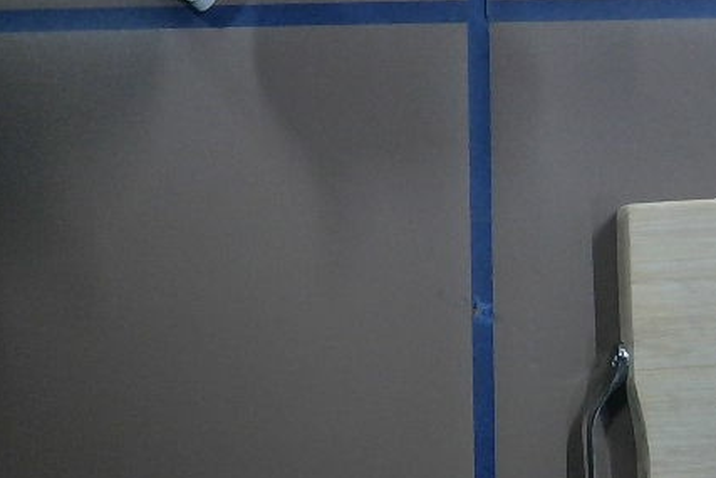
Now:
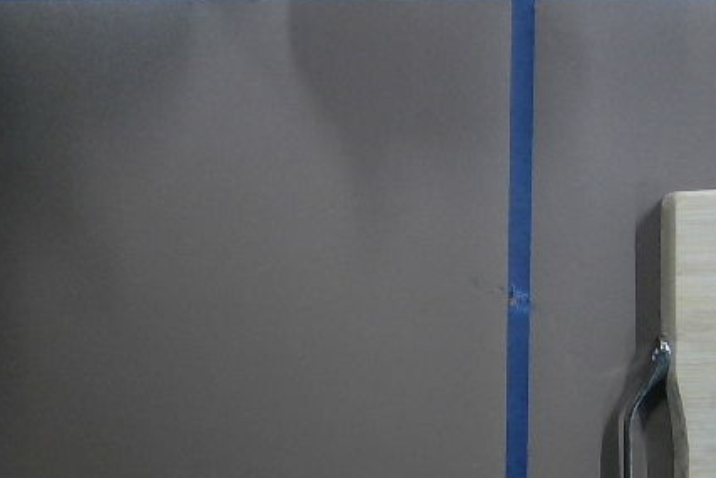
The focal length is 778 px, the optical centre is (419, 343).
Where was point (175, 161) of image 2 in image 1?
[146, 185]
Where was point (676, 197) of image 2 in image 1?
[629, 209]
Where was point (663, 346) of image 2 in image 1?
[621, 352]
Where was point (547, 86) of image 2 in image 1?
[504, 106]
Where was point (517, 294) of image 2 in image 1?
[480, 306]
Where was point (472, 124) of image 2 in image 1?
[432, 144]
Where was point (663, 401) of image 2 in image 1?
[624, 406]
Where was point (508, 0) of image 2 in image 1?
[464, 25]
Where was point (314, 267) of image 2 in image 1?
[283, 284]
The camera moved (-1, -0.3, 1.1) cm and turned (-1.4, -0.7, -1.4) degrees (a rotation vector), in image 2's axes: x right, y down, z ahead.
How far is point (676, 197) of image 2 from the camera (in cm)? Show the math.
In image 1: (629, 209)
Lens distortion: small
Without the rotation = (629, 209) rotated by (1.4, 0.7, 1.4) degrees = (644, 194)
Shift in x = 644 - 676 = -32 px
Pixels from centre = 644 - 419 = 225 px
Depth = (focal length * move right - pixels from centre * move ahead) / shift = (778 * (-1) - 225 * 1.1) / (-32) = (-778 - 247.5) / (-32) = -1025.5 / (-32) = 32.0 cm
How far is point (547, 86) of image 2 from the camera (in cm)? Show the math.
In image 1: (504, 106)
Lens distortion: small
Without the rotation = (504, 106) rotated by (1.4, 0.7, 1.4) degrees = (520, 87)
Shift in x = 520 - 547 = -27 px
Pixels from centre = 520 - 419 = 101 px
Depth = (focal length * move right - pixels from centre * move ahead) / shift = (778 * (-1) - 101 * 1.1) / (-27) = (-778 - 111.1) / (-27) = -889.1 / (-27) = 32.9 cm
